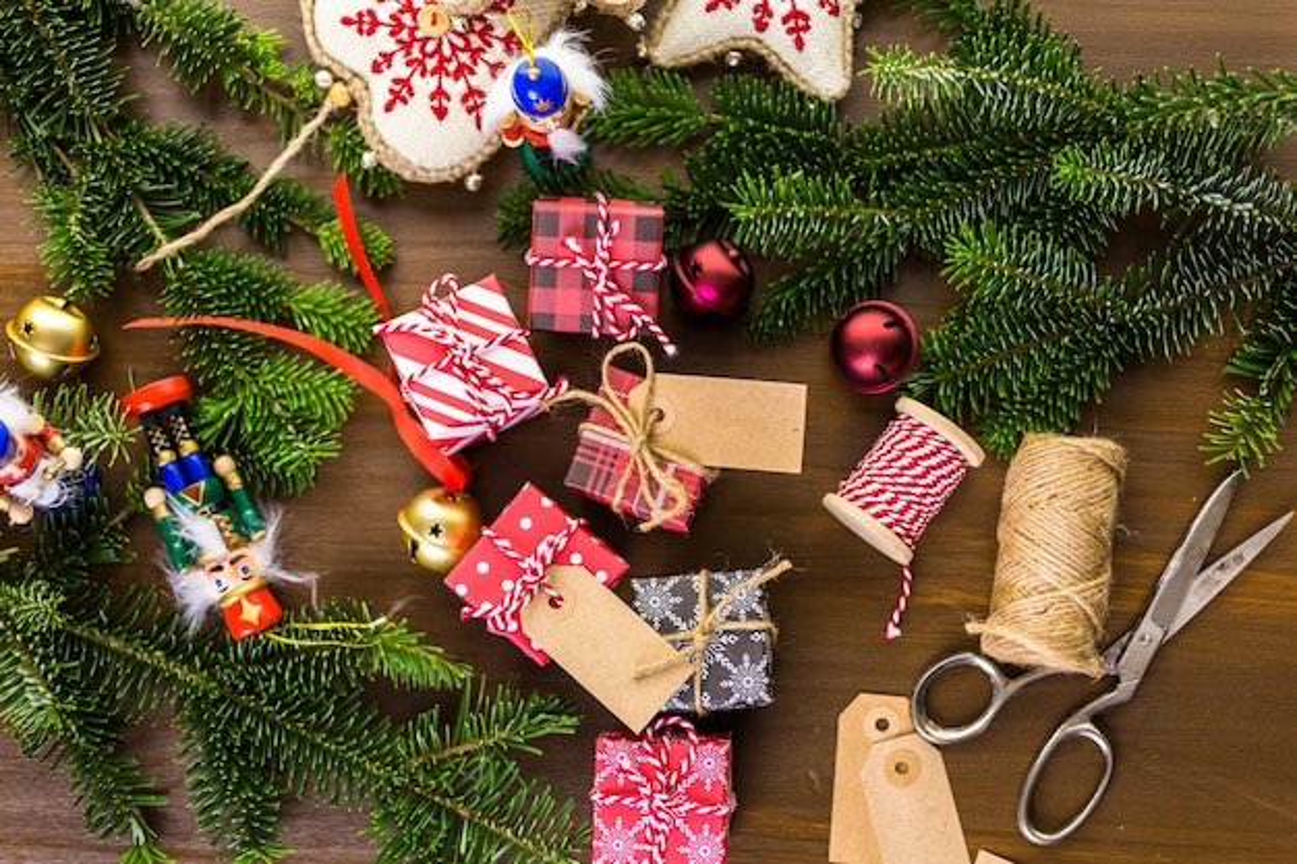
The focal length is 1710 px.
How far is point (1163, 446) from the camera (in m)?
0.725
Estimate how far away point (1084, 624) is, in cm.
69.5
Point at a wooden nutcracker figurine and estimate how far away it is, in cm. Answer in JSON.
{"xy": [208, 521], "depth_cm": 71.6}
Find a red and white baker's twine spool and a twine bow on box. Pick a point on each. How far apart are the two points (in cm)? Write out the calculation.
Red and white baker's twine spool: at (904, 487), depth: about 69.6 cm
Twine bow on box: at (467, 361), depth: about 70.3 cm
Offset in the image plane: about 18.6 cm
Depth offset = 70.3 - 69.6 = 0.7 cm
Total distance = sqrt(offset in the image plane^2 + depth offset^2) = sqrt(18.6^2 + 0.7^2) = 18.6 cm
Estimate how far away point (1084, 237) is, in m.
0.703
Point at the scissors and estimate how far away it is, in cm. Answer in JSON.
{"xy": [1117, 657], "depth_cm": 71.6}
